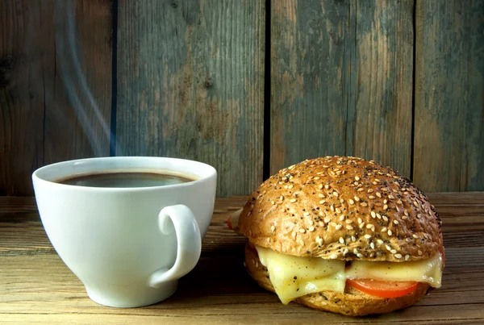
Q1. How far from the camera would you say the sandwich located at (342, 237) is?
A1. 390 mm.

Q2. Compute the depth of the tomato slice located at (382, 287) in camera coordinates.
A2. 391 mm.

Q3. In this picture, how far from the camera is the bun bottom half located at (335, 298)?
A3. 392 mm.

